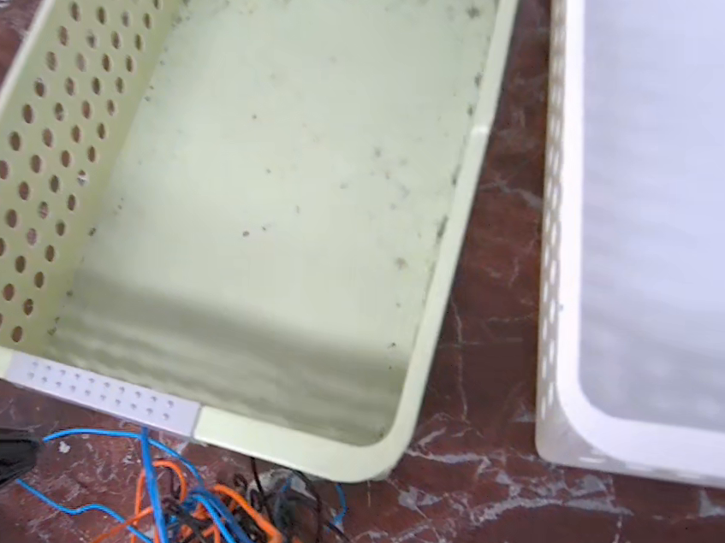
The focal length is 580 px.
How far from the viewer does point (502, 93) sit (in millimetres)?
327

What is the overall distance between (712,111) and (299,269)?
18.9 cm

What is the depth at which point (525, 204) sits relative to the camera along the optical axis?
29.8 cm

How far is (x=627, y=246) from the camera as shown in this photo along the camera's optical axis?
0.282 meters

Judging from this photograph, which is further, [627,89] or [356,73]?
[356,73]

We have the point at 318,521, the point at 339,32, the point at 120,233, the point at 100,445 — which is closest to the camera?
the point at 318,521

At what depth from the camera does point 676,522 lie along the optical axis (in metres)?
0.234

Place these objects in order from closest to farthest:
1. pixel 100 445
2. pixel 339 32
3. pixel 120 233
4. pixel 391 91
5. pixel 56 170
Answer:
pixel 100 445
pixel 56 170
pixel 120 233
pixel 391 91
pixel 339 32

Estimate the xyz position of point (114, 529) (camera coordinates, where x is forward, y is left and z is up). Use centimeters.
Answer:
(24.1, 11.5, -11.3)

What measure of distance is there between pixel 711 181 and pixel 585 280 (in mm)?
64

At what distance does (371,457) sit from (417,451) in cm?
8.6

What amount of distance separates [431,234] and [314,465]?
0.484 feet

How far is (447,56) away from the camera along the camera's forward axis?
1.111 feet

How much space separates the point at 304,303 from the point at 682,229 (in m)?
0.159

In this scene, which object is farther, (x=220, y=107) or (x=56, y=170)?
(x=220, y=107)

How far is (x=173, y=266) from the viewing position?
0.976ft

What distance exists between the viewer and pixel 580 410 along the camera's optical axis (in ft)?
0.561

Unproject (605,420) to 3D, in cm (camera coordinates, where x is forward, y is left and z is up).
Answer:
(17.0, -6.2, -3.9)

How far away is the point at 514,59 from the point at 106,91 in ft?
0.707

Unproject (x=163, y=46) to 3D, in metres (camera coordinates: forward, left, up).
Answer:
(0.368, 0.127, 0.131)

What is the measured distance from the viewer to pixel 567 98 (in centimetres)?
21.6

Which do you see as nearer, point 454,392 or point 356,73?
point 454,392

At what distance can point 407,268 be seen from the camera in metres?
0.285
